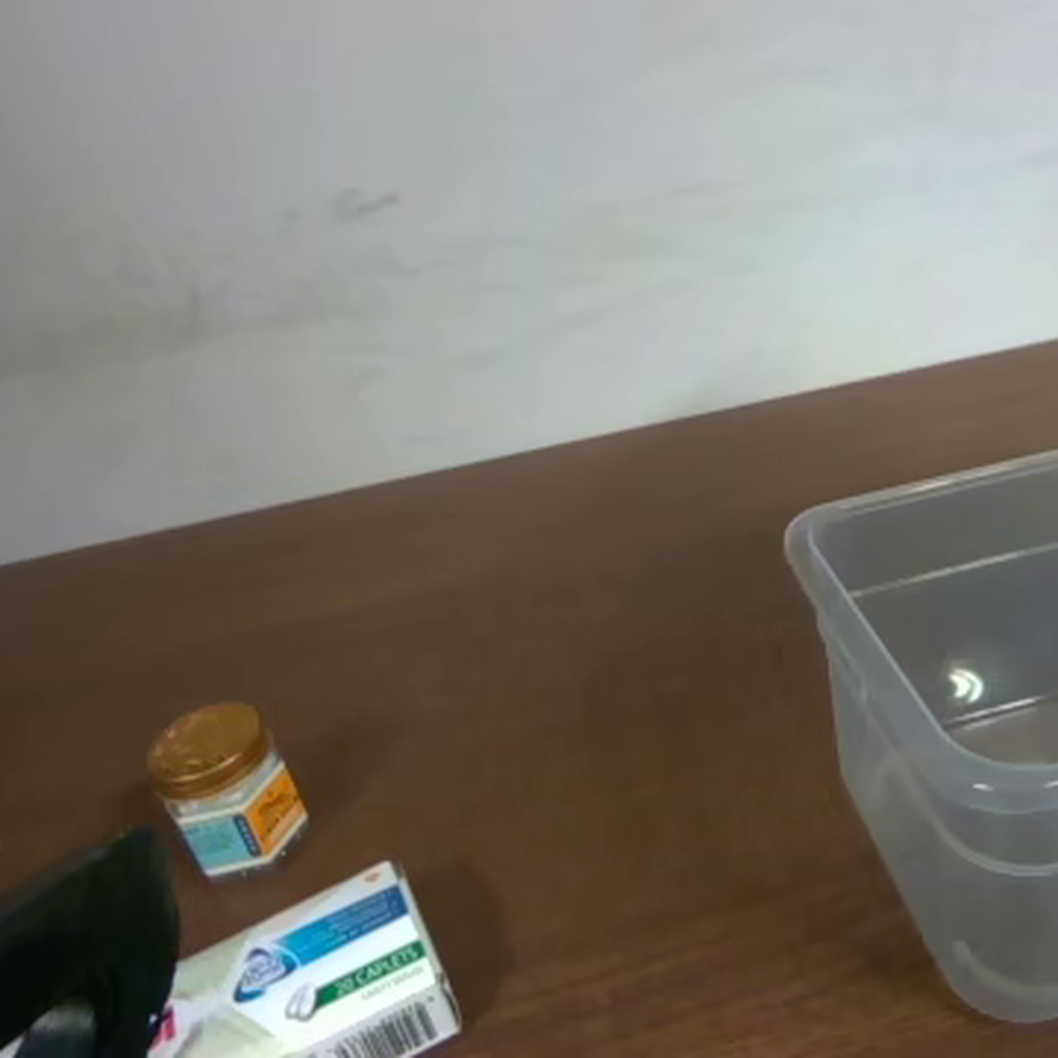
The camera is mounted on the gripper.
the jar range from camera ... 31 centimetres
the jar longest visible dimension ... 6 centimetres
